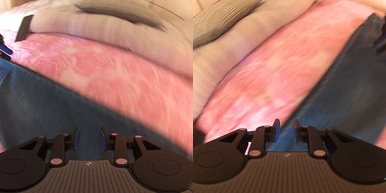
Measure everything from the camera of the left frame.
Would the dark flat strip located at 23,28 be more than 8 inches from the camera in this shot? Yes
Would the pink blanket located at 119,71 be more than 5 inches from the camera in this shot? Yes
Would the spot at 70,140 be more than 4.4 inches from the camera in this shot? No
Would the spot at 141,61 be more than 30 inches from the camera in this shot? No
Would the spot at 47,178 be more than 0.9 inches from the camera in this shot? Yes
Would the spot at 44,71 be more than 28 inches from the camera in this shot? No
